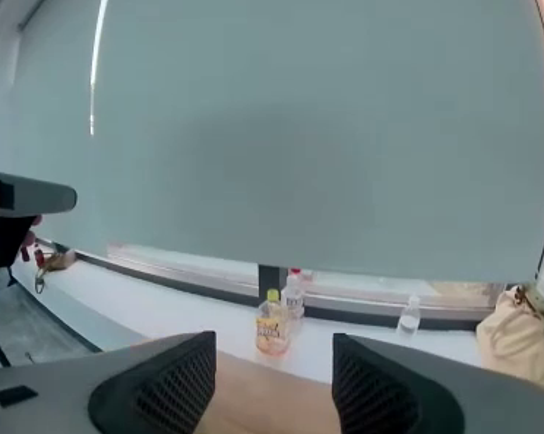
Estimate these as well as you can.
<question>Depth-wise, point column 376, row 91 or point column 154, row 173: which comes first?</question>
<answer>point column 376, row 91</answer>
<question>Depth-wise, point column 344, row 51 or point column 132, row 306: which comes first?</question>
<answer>point column 344, row 51</answer>
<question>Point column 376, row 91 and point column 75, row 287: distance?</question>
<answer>about 152.6 centimeters</answer>
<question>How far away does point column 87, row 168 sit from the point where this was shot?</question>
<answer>about 87.1 centimeters</answer>
